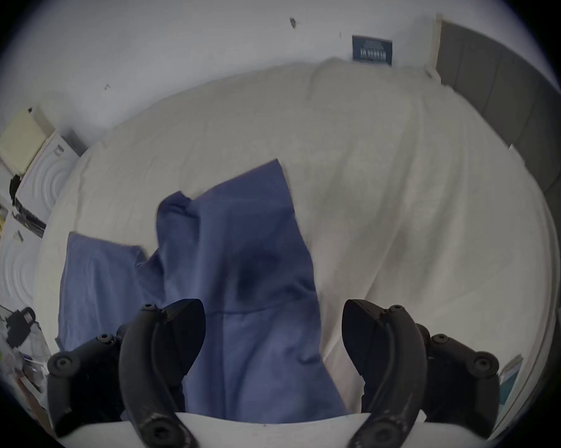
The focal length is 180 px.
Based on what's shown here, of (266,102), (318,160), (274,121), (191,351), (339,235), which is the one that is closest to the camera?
(191,351)

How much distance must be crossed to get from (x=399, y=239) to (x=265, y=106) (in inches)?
12.88

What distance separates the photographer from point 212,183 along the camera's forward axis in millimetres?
222

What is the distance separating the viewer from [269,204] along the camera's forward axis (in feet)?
0.583

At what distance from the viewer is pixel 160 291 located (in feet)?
0.522

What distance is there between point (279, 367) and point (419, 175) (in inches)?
9.73

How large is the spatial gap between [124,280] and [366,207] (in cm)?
31.9

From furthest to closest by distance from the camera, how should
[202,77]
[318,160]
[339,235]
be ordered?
[202,77] → [318,160] → [339,235]

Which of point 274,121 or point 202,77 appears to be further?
point 202,77

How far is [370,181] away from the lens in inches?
7.06

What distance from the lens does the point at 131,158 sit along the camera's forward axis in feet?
1.064

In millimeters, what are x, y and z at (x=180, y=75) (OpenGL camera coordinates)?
(-439, 664, -524)

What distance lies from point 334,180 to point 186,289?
194 millimetres

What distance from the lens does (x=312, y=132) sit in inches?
9.36

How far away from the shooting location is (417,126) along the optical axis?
210 mm

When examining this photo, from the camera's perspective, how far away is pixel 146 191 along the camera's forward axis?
248 millimetres

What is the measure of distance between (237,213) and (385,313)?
14.7cm

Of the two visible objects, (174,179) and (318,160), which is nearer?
(318,160)

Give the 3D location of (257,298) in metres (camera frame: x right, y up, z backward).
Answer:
(-0.020, -0.065, -0.145)

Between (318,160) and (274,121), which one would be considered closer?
(318,160)

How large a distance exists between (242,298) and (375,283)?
0.379 feet

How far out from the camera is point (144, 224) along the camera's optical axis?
21.5cm

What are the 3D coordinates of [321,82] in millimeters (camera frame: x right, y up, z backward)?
(105, 344, -338)
